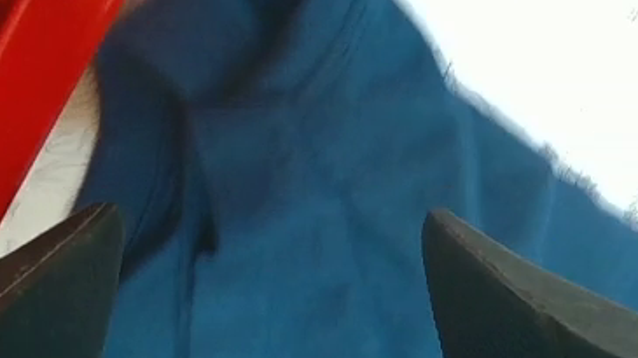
<question>Sideways, where's the blue cloth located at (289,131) compared to the fingertips?</question>
<answer>6 millimeters right</answer>
<question>Estimate the camera's range to the blue cloth.</question>
<answer>199 millimeters</answer>
